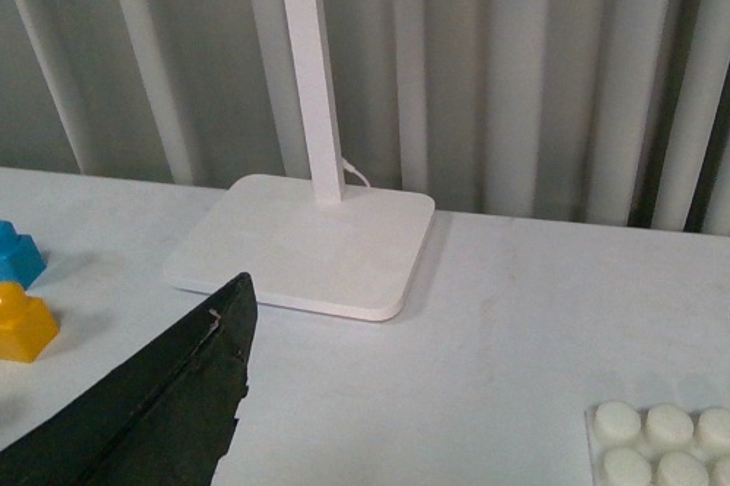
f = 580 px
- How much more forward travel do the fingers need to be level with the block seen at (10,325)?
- Around 0.211 meters.
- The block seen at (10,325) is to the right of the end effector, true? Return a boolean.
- False
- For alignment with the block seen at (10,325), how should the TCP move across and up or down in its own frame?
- 0.303 meters to the left and 0.231 meters down.
